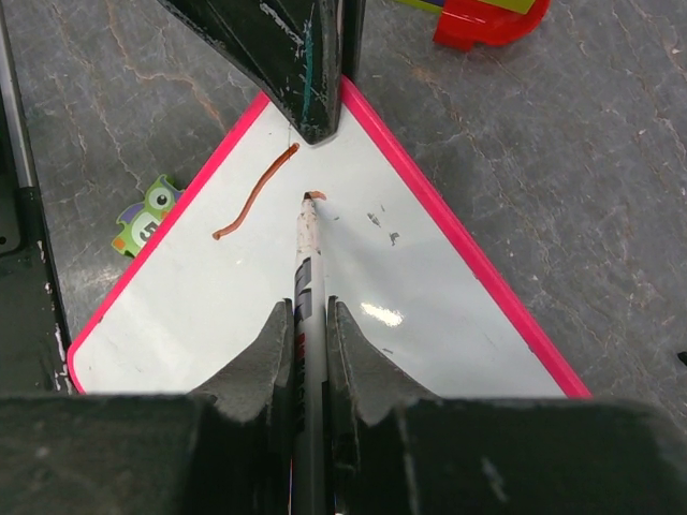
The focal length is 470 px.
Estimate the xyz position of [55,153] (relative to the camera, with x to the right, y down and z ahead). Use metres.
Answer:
(-0.240, -0.086, 0.372)

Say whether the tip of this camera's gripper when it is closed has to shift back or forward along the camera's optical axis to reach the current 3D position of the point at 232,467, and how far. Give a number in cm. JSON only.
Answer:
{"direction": "back", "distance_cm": 10.9}

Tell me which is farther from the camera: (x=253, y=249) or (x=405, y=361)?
(x=253, y=249)

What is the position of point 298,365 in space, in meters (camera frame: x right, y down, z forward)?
(-0.009, 0.021, 0.090)

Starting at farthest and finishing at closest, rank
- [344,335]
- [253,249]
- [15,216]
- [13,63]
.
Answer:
[13,63] > [15,216] > [253,249] > [344,335]

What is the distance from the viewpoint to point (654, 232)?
1.277ft

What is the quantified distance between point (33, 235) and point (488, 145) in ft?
1.248

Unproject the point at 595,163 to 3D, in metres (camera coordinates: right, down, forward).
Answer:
(0.208, -0.078, 0.394)

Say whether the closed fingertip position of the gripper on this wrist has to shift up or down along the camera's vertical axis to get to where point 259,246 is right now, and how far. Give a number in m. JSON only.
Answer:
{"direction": "up", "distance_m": 0.022}

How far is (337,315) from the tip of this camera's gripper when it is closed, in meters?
0.028

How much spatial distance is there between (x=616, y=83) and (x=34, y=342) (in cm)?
52.4

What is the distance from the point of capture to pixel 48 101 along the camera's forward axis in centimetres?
37.7

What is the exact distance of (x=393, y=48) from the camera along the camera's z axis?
0.397 m

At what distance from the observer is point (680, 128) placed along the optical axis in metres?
0.401

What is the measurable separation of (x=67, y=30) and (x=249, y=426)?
0.465 meters

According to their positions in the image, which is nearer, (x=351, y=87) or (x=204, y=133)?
(x=351, y=87)

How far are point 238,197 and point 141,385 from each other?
0.506 feet

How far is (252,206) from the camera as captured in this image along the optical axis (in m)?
0.198

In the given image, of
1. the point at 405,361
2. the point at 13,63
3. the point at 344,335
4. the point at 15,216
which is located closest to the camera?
the point at 344,335

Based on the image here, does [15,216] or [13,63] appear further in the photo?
[13,63]

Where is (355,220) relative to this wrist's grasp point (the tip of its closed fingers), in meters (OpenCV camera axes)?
(0.014, -0.031, 0.028)

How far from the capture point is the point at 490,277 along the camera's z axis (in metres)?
0.160

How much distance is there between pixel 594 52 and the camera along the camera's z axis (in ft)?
1.332

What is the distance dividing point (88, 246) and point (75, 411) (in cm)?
38.3

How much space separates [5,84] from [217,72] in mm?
179

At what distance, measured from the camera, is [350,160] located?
17.1 cm

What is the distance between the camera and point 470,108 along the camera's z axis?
0.394 meters
